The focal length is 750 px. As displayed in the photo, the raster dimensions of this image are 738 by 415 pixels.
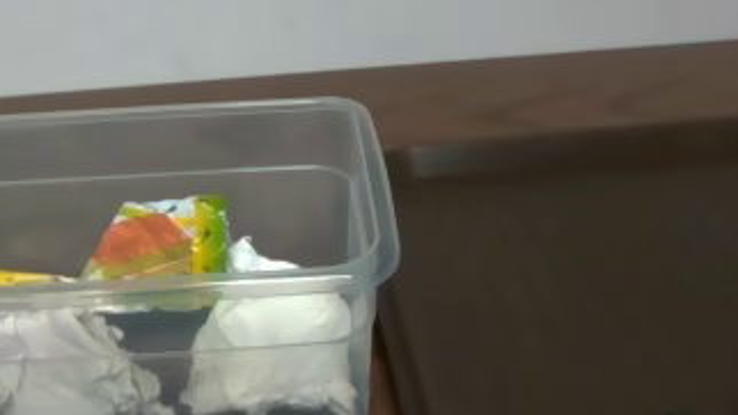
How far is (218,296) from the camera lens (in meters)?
0.24

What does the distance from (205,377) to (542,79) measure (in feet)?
1.37

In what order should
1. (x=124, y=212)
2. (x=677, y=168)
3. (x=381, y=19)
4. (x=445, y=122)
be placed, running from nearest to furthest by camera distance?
(x=124, y=212), (x=677, y=168), (x=445, y=122), (x=381, y=19)

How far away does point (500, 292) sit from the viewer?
1.238ft

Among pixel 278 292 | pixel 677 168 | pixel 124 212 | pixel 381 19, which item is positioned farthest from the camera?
pixel 381 19

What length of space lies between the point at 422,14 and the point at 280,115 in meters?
0.30

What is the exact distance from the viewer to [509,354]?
0.34m

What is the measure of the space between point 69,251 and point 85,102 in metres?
0.25

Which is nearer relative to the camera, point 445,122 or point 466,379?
point 466,379

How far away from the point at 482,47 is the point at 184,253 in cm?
39.3

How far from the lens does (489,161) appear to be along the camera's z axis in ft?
1.58

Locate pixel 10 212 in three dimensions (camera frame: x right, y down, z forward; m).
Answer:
(-0.176, 0.002, 0.348)

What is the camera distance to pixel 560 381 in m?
0.33

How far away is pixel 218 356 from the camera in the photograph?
263mm

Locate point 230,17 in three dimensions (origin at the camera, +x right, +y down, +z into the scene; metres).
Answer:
(-0.112, -0.153, 0.585)

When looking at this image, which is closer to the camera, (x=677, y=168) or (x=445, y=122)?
(x=677, y=168)

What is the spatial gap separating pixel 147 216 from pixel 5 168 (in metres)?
0.09

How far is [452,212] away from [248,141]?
0.15 metres

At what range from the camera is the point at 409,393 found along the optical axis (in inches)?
12.54

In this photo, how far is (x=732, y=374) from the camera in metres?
0.33

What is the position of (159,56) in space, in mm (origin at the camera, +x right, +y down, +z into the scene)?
(-173, -124, 593)

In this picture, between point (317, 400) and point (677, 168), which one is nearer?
point (317, 400)

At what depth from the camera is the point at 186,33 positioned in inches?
23.09
